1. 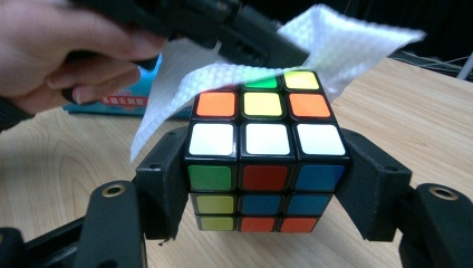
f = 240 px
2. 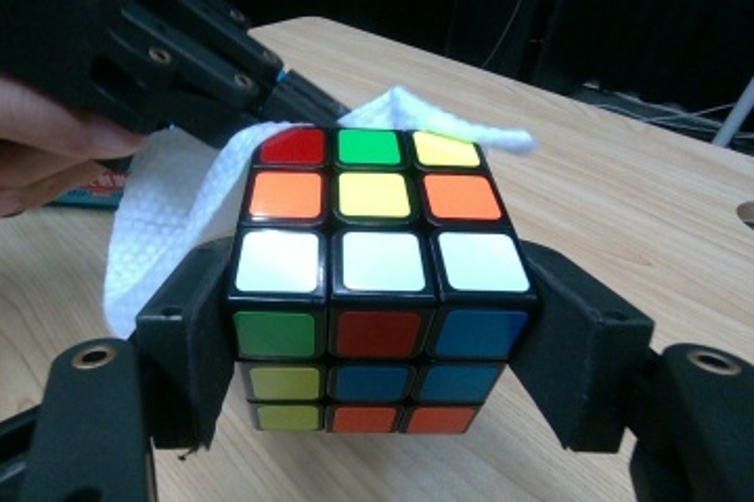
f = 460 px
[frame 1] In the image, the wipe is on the right.
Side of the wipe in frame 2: left.
